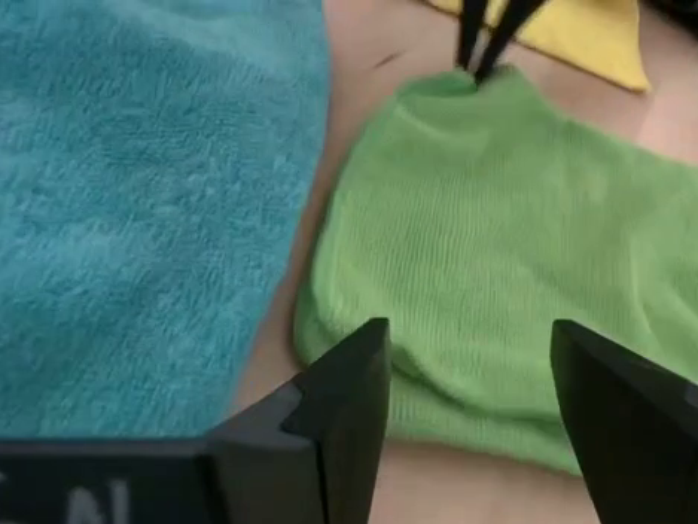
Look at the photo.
Moving forward 0.07 m along where it's aimed, does the hand stay short of the teal towel seen at (121, 210)? (Y/N)
=> N
Left or right of the claw is the green towel seen at (566, 268)?
=> right
What is the lateral distance, with direction, from the gripper tips to the teal towel seen at (121, 210)?
=> 0.096 m to the left
What forward advance puts the fingertips level with the green towel seen at (566, 268)?
=> 0.110 m
In the tool frame, where vertically is the teal towel seen at (121, 210) compared with the gripper's line of pointing?
=> 0.023 m up
